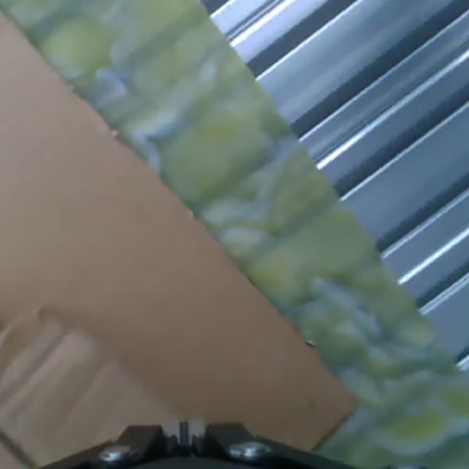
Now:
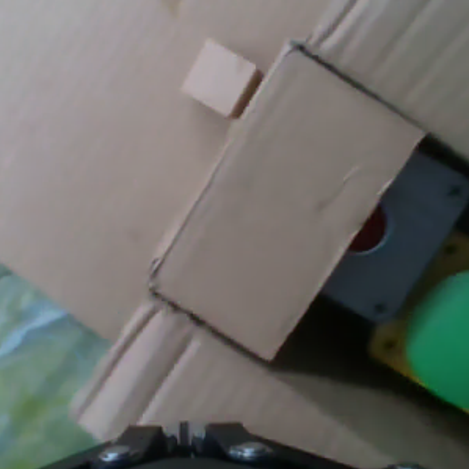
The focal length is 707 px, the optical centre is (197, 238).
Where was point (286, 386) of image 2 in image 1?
out of view
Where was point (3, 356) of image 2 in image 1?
out of view
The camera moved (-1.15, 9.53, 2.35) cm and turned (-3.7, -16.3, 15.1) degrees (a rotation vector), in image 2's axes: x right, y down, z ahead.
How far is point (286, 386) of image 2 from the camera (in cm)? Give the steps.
Match in image 1: out of view, so can't triangulate
Estimated depth ~ 24.9 cm
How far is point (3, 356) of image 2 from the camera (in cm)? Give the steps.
Match in image 1: out of view, so can't triangulate
Estimated depth ~ 42.8 cm
